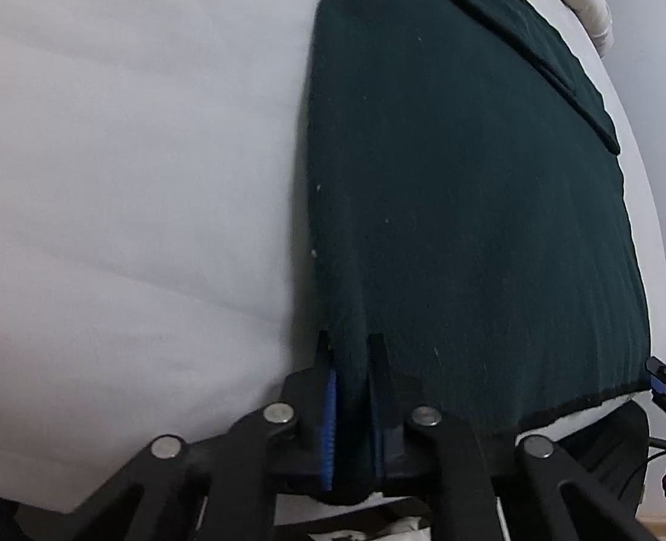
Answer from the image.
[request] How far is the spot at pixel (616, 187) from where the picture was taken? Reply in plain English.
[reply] The depth of the spot at pixel (616, 187) is 36 centimetres.
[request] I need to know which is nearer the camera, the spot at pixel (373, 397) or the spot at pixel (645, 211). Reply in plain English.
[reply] Of the two, the spot at pixel (373, 397) and the spot at pixel (645, 211), the one nearest the camera is the spot at pixel (373, 397).
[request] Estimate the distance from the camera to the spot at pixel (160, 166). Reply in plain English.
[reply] The spot at pixel (160, 166) lies at roughly 10 centimetres from the camera.
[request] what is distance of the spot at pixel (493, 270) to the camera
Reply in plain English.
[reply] From the viewpoint of this photo, the spot at pixel (493, 270) is 17 centimetres away.
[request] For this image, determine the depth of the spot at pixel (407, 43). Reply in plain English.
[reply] In this image, the depth of the spot at pixel (407, 43) is roughly 18 centimetres.
